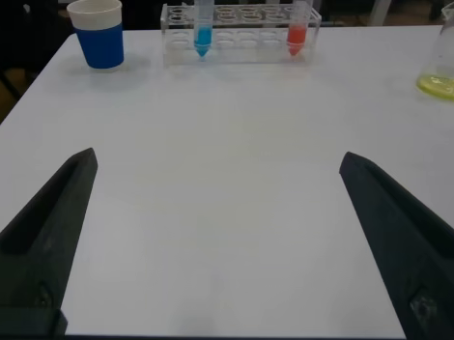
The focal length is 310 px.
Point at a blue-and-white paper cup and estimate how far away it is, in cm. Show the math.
Position in the image: (95, 14)
Opposite edges: (77, 36), (122, 34)
Apparent size = √((122 - 77)² + (36 - 34)²) = 45 px
Real size ≈ 6.4 cm
Depth = focal length · real size / apparent size = 310 · 6.4 / 45 = 44.1 cm
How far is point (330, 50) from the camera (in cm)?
53.8
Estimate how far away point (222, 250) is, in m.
0.258
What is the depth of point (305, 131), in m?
0.373
